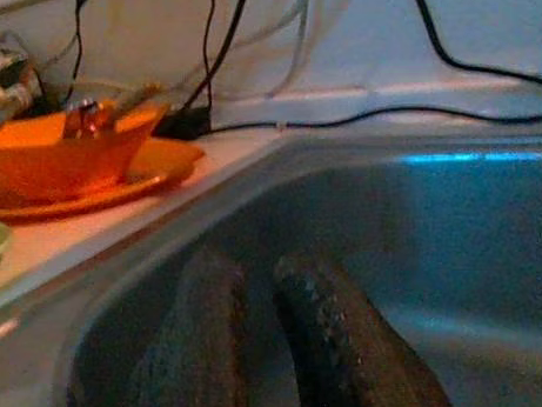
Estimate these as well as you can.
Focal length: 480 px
Q1. Which lies at a shorter distance from the camera: the spot at (203, 159) or the spot at (269, 75)?
A1. The spot at (203, 159).

Q2. Camera distance of the spot at (5, 322)? (Unit: millimeters) Don't use digits.
A2. Two hundred two millimetres.

Q3. Tell me if the spot at (132, 8) is nearer to the camera than 400 millimetres.
A3. No.

Q4. How far are the spot at (203, 159) and the spot at (132, 8) from each other? (Unit: millimeters) Don't use digits.
A4. Two hundred forty-eight millimetres.

Q5. Estimate the camera's range to the spot at (406, 127). (Unit: millimeters) Don't use digits.
A5. Four hundred forty-one millimetres.

